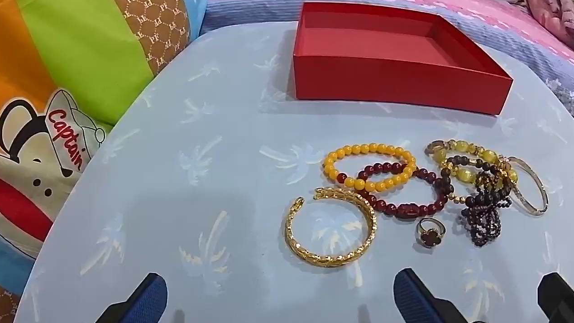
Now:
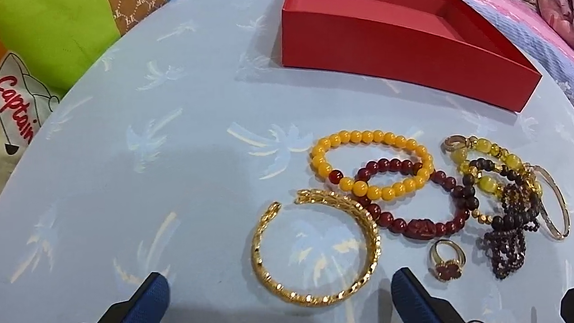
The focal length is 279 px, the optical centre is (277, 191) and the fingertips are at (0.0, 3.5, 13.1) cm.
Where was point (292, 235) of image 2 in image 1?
[312, 220]
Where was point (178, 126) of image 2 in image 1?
[219, 150]
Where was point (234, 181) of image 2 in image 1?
[268, 186]
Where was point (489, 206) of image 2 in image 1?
[466, 192]
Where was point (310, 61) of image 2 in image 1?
[318, 94]
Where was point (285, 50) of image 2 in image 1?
[298, 87]
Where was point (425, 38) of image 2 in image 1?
[411, 66]
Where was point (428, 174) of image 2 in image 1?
[412, 171]
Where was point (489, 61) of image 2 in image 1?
[466, 77]
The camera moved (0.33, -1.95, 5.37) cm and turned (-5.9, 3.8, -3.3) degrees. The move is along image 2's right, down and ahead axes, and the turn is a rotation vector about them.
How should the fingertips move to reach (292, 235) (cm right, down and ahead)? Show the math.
Match in image 1: (312, 220)
Lens distortion: small
Corrected for the turn = (312, 220) rotated by (5.9, -3.8, 3.3) degrees = (292, 192)
Shift in y = 192 - 235 = -43 px
Pixels from centre = 192 - 191 = 1 px
Depth = (focal length * move down - pixels from centre * move ahead) / shift = (279 * (-1.95) - 1 * 5.37) / (-43) = (-544.05 - 5.37) / (-43) = -549.42 / (-43) = 12.8 cm
Right of the camera = (x - centre x) * depth / focal length = (292 - 277) * 12.8 / 279 = 0.7 cm
Down from the camera = (y - centre y) * depth / focal length = (235 - 191) * 12.8 / 279 = 2.0 cm
Offset = (right, down, depth) - fingertips = (0.7, 2.0, 12.8) - (0.0, 3.5, 13.1) = (0.7, -1.5, -0.3) cm
If I closed now, would that point be between the fingertips? maybe
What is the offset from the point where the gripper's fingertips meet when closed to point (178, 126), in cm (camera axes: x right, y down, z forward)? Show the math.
Match in image 1: (219, 150)
Lens distortion: too large to triangulate
Estimated depth ~ 17.1 cm
Right of the camera ~ -6.5 cm
Down from the camera ~ -4.2 cm
Offset = (right, down, depth) - fingertips = (-6.5, -4.2, 17.1) - (0.0, 3.5, 13.1) = (-6.5, -7.7, 4.0) cm
If I closed now, would that point be between the fingertips? no
